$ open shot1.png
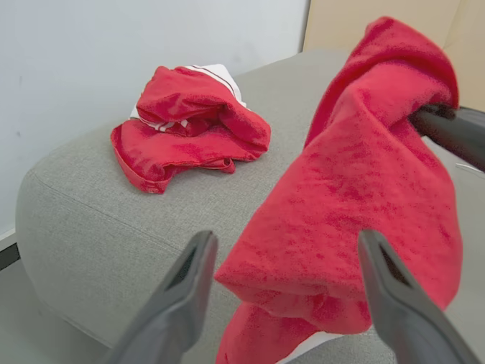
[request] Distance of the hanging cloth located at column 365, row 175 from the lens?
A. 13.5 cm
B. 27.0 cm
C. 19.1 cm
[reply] A. 13.5 cm
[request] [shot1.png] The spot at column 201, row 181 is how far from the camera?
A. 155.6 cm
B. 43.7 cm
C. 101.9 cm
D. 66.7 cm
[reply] B. 43.7 cm
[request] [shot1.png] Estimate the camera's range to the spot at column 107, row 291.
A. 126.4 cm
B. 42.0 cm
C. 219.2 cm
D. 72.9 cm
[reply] B. 42.0 cm
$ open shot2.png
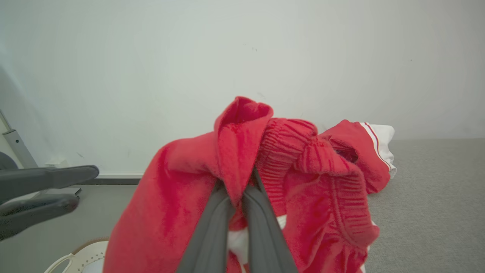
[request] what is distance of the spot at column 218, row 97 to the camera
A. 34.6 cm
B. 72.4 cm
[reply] B. 72.4 cm
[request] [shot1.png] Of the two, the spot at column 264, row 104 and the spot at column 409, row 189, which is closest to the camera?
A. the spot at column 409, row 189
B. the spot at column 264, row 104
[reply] A. the spot at column 409, row 189
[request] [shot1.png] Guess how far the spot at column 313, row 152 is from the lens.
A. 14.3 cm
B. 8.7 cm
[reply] A. 14.3 cm
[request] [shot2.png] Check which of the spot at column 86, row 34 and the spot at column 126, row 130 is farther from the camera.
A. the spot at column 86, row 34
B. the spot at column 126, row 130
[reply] B. the spot at column 126, row 130
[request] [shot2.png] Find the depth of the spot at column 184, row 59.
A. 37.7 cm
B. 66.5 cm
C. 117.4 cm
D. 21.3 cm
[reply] B. 66.5 cm
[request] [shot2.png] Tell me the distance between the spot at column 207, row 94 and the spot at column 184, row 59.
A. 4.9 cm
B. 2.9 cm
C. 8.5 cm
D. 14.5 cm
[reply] D. 14.5 cm
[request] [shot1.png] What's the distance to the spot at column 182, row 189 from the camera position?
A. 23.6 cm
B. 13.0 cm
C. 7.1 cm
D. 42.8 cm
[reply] D. 42.8 cm
